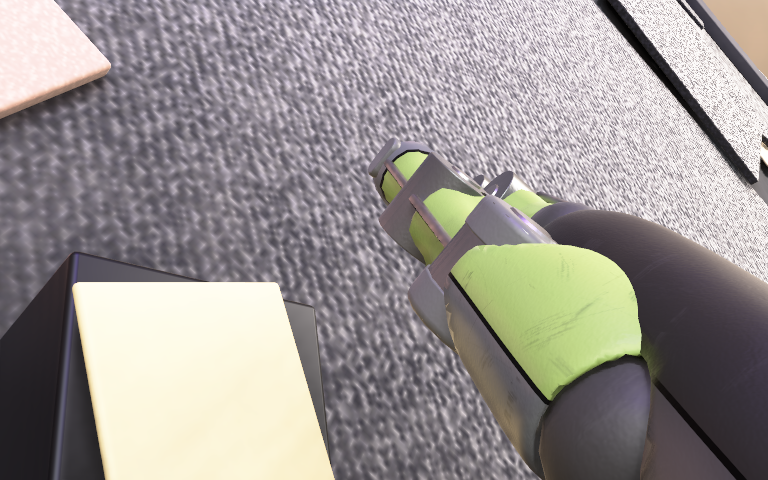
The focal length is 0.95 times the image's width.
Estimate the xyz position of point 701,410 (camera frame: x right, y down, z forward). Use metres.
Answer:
(0.032, 0.017, 0.074)

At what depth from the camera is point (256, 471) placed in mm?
178

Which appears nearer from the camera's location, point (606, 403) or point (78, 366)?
point (606, 403)

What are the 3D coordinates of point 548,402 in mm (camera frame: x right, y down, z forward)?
(21, 20, 91)

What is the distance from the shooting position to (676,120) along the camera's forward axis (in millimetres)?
808

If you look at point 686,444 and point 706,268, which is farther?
point 706,268

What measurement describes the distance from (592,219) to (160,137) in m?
0.218

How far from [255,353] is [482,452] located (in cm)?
17.1

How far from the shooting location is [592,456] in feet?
0.275

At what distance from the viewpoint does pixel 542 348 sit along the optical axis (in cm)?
9.4

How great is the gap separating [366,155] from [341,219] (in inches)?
2.11

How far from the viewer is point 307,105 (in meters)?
0.373

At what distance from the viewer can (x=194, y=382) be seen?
0.179 meters

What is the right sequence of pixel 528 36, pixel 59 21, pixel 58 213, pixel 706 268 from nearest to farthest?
1. pixel 706 268
2. pixel 58 213
3. pixel 59 21
4. pixel 528 36

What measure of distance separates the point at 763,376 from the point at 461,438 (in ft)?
0.869

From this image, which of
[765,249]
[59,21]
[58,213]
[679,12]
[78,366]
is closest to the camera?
[78,366]

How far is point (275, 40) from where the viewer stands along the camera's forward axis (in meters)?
0.382

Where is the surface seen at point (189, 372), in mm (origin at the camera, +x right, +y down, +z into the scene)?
(-48, 33, 179)

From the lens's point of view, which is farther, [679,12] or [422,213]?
[679,12]

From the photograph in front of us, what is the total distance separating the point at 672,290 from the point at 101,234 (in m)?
0.213

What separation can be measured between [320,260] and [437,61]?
0.224 m

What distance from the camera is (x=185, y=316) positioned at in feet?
0.612

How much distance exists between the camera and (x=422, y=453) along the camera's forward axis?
30.6 centimetres
